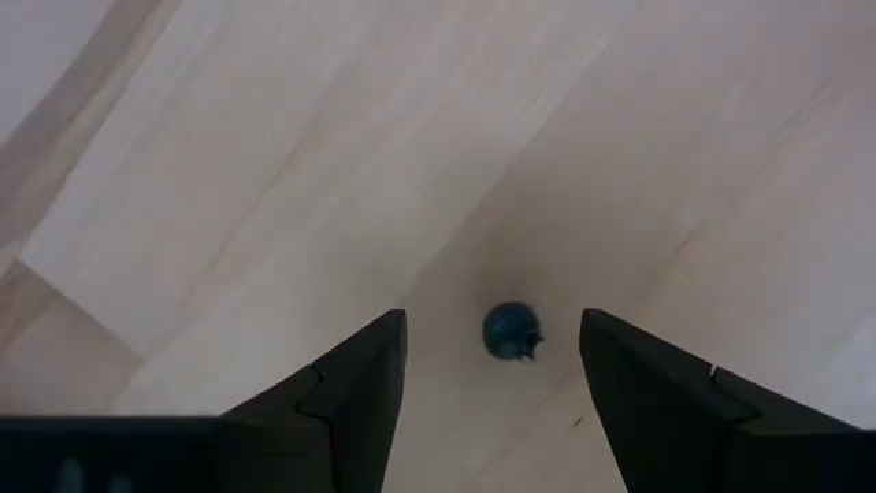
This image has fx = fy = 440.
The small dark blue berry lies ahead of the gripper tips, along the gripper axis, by 5 mm.
